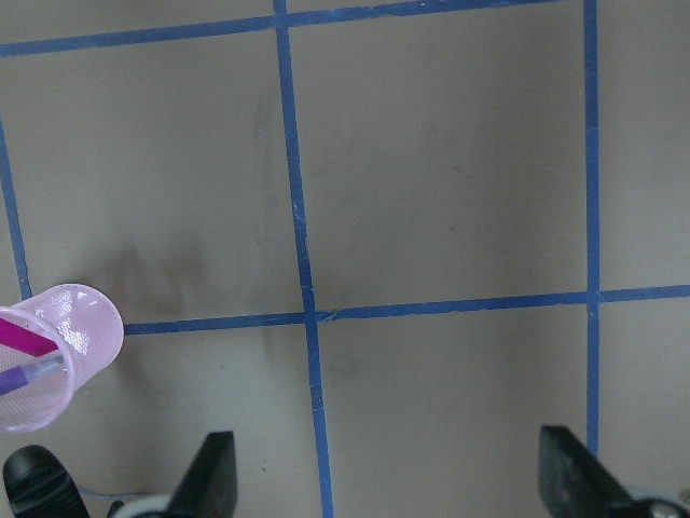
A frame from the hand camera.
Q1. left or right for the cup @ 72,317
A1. Going by the photo, left.

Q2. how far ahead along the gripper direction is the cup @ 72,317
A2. Around 21.7 centimeters to go.

